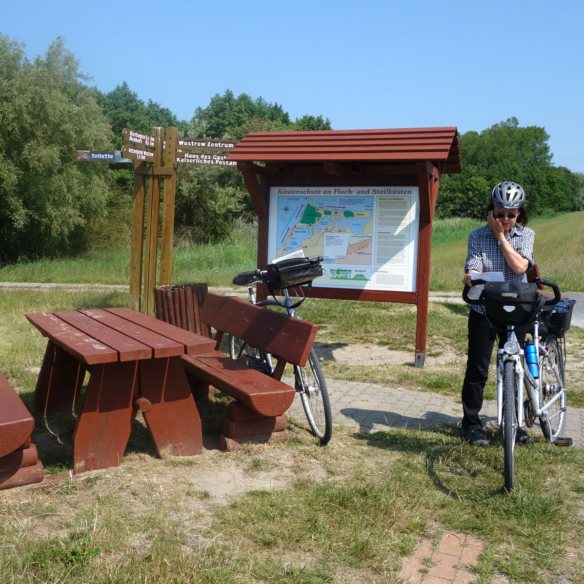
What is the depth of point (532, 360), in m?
4.29
